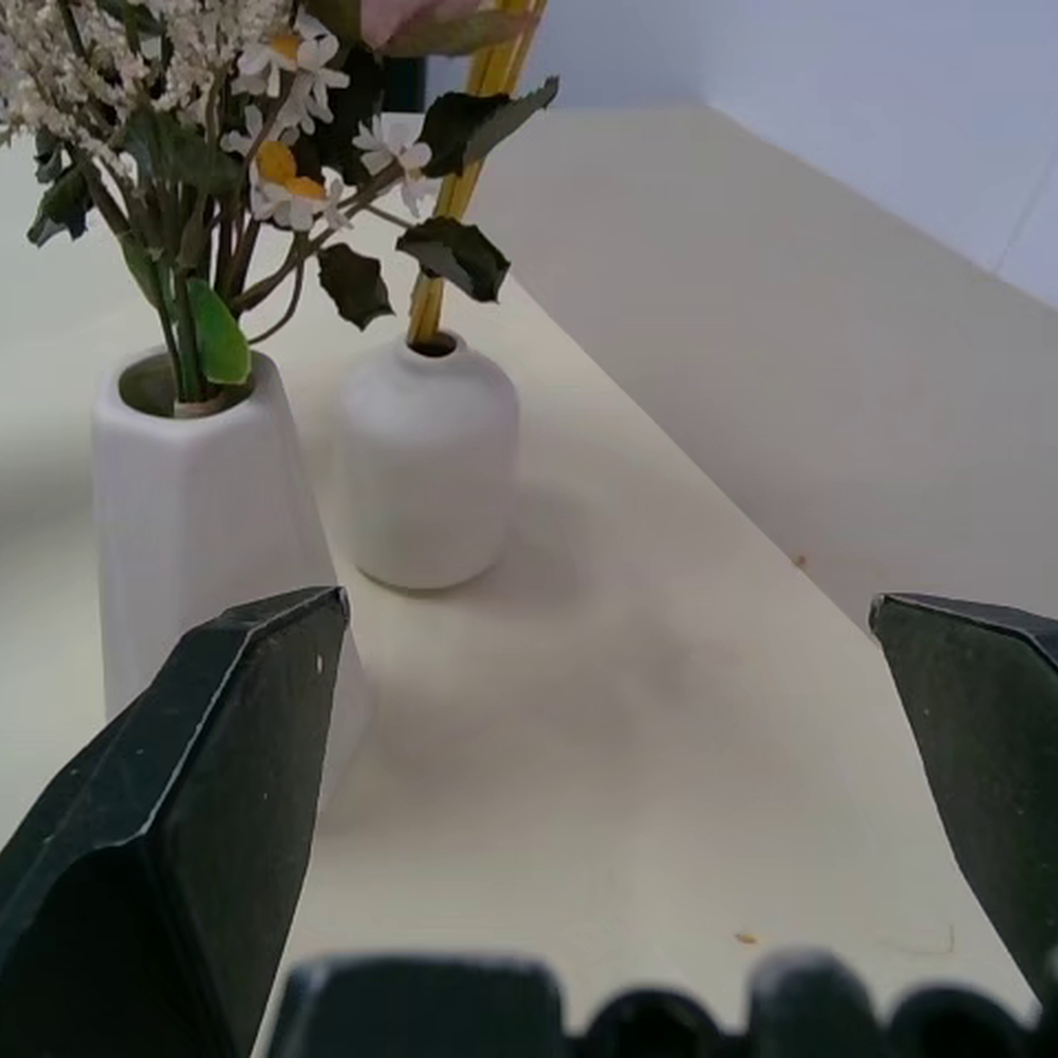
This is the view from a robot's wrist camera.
Query: For someone standing behind the camera and facing the same way, is the slim bouquet to their left or right of the short rounded white vase?
A: right
B: left
Result: B
Query: A scan reads the image's pixels row by row starting from the top. Which does it reach first, the slim bouquet or the short rounded white vase?
A: the short rounded white vase
B: the slim bouquet
Result: B
Query: Packing a shelf left to right in the order shown in the photo, does the short rounded white vase go in before or after the slim bouquet?
A: after
B: before
Result: A
